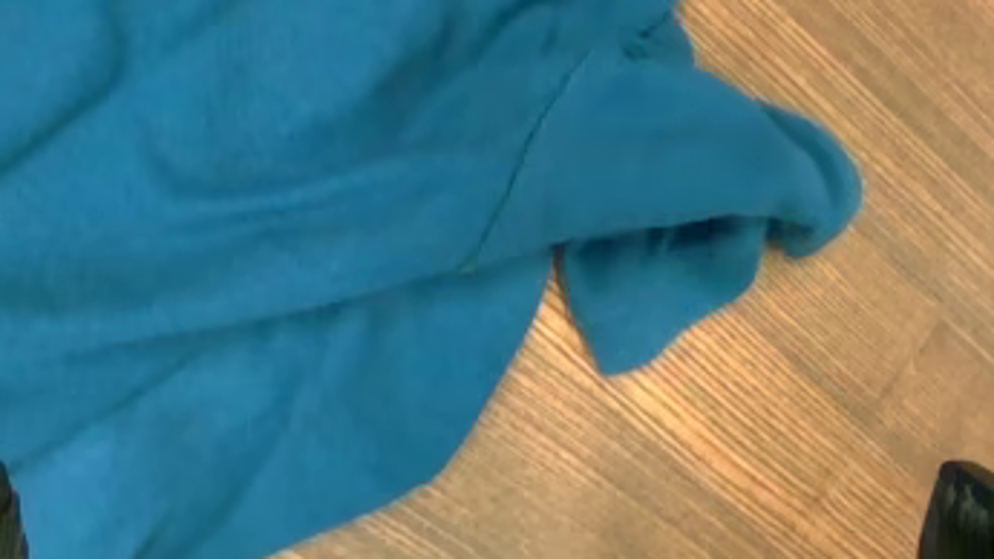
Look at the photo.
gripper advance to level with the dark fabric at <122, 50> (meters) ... 0.148
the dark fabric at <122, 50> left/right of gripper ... left
